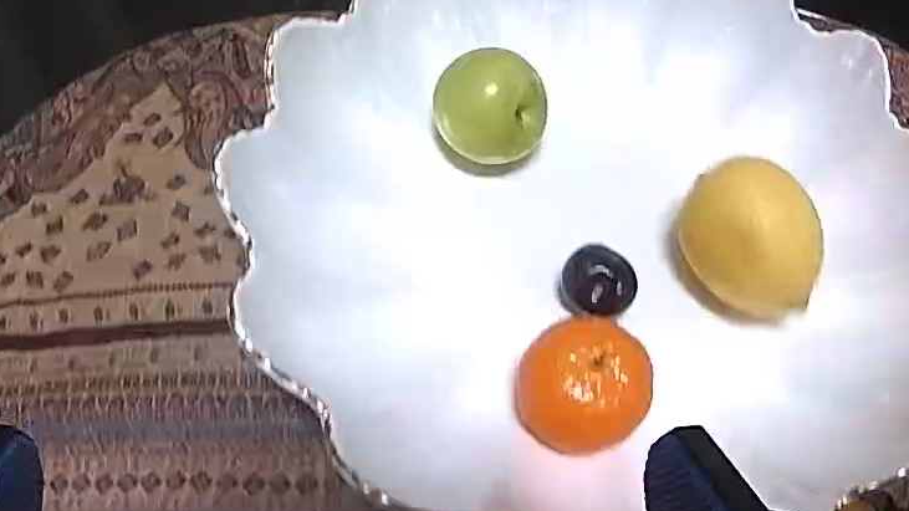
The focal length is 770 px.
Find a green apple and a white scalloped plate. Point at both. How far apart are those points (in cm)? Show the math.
Green apple: at (489, 108), depth: about 29.1 cm
White scalloped plate: at (352, 244), depth: about 29.1 cm
Offset across the image: about 7.5 cm
Depth offset = 29.1 - 29.1 = 0.0 cm
Total distance = sqrt(offset across the image^2 + depth offset^2) = sqrt(7.5^2 + 0.0^2) = 7.5 cm
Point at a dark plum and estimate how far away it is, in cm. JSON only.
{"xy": [597, 277], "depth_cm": 26.5}
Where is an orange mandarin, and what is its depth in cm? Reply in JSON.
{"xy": [583, 384], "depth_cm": 23.1}
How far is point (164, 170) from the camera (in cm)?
35.1
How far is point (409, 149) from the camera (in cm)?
31.5
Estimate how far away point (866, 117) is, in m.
0.265
